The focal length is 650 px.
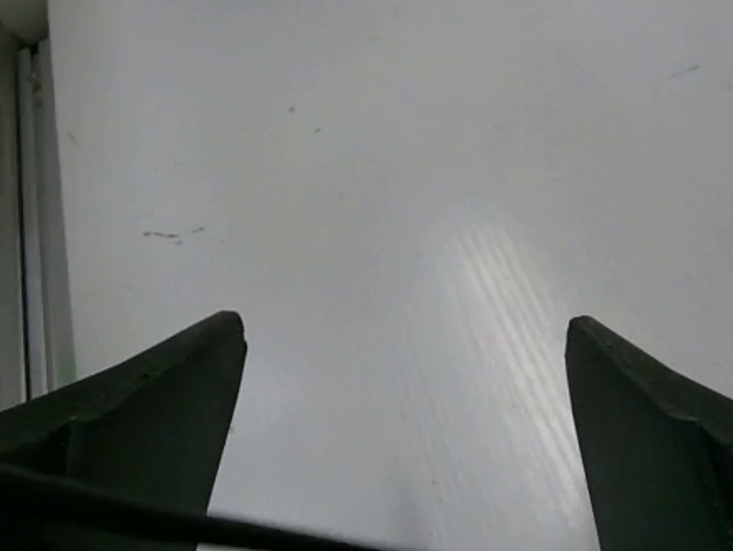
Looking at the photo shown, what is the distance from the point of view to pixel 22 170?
475 mm

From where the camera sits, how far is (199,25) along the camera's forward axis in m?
0.459

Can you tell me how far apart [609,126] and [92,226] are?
31.2 centimetres

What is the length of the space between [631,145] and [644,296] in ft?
0.273

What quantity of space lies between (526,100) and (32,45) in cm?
41.4

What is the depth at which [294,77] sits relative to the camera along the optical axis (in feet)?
1.352

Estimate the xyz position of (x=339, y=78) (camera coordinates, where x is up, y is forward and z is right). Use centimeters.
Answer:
(12.1, 40.0, -1.7)

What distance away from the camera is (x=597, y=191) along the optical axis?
1.046 feet

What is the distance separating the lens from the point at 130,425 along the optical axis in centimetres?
9.9

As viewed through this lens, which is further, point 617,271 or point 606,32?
point 606,32

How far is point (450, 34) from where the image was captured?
0.387m

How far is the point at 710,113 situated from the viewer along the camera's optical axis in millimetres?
315

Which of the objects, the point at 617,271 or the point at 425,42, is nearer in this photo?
the point at 617,271

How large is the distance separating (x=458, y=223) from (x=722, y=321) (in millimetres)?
134

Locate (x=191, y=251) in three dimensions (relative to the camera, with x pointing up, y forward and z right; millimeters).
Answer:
(14, 384, -100)

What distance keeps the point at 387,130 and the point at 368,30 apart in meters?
0.080

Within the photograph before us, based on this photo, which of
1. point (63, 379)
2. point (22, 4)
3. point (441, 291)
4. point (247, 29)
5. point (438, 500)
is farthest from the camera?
point (22, 4)

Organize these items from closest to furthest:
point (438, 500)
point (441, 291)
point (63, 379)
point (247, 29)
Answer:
point (438, 500)
point (441, 291)
point (63, 379)
point (247, 29)

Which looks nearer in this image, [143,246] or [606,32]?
[606,32]

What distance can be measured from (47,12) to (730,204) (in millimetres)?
523

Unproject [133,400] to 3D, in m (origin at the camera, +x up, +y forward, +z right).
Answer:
(-0.018, 0.100, -0.034)

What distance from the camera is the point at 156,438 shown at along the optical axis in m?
0.108

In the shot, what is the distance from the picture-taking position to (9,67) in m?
0.518
